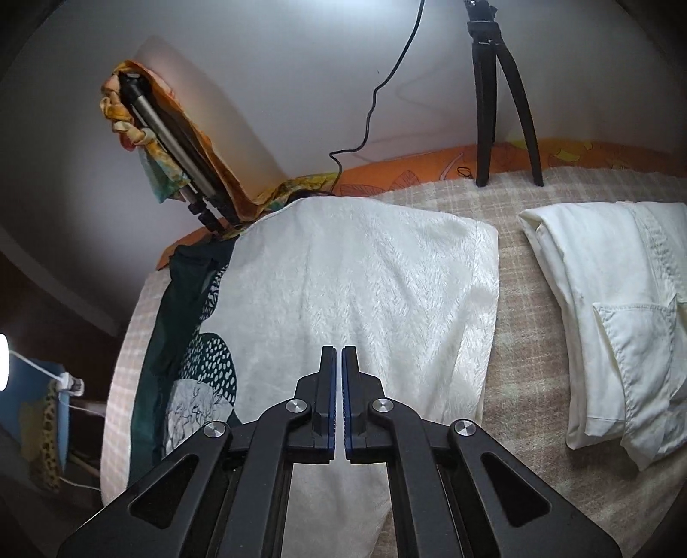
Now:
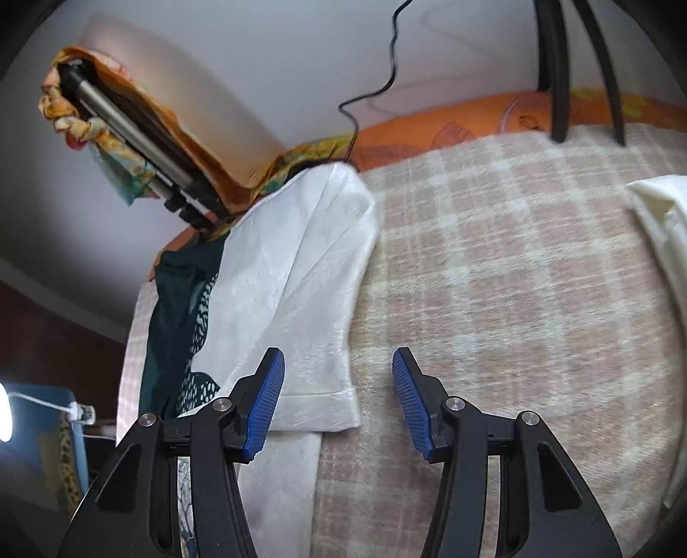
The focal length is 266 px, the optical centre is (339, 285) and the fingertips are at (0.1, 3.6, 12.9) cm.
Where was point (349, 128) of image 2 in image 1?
[335, 168]
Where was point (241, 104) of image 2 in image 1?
[259, 141]
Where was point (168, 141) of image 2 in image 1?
[200, 159]
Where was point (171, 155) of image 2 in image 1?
[201, 170]
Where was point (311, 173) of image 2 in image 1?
[306, 197]
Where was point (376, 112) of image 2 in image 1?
[357, 158]
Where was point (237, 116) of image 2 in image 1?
[254, 149]
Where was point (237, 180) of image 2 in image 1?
[248, 197]
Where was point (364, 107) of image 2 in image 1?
[347, 155]
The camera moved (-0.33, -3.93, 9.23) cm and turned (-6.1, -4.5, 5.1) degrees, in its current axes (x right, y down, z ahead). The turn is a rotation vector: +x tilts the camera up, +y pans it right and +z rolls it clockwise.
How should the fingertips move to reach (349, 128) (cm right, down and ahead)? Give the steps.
Match in image 1: (335, 168)
Lens distortion: too large to triangulate
Depth ≈ 24.1 cm
Right of the camera ≈ 1.0 cm
Down from the camera ≈ -16.3 cm
Offset = (right, down, depth) − fingertips = (1.0, -16.3, 24.1) − (0.1, 3.6, 12.9) = (0.9, -19.9, 11.2) cm
Between the fingers? no
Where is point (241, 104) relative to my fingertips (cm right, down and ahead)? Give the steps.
Match in image 1: (259, 141)
Lens distortion: too large to triangulate
Depth ≈ 21.2 cm
Right of the camera ≈ -10.1 cm
Down from the camera ≈ -18.5 cm
Offset = (right, down, depth) − fingertips = (-10.1, -18.5, 21.2) − (0.1, 3.6, 12.9) = (-10.2, -22.1, 8.3) cm
Between the fingers? no
